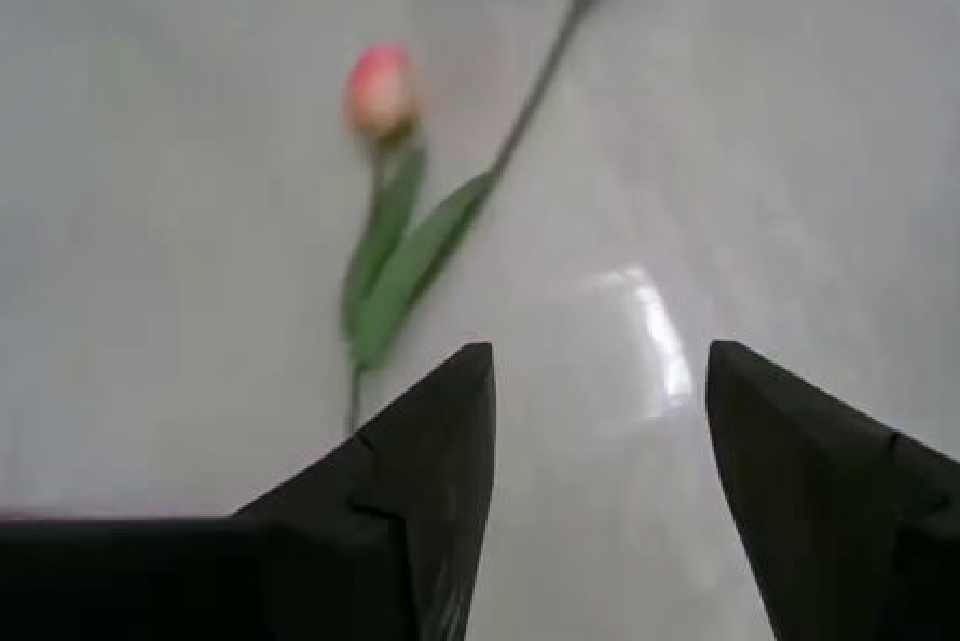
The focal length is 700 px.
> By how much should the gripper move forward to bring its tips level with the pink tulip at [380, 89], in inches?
approximately 8.6in
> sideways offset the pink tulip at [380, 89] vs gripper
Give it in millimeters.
78mm left
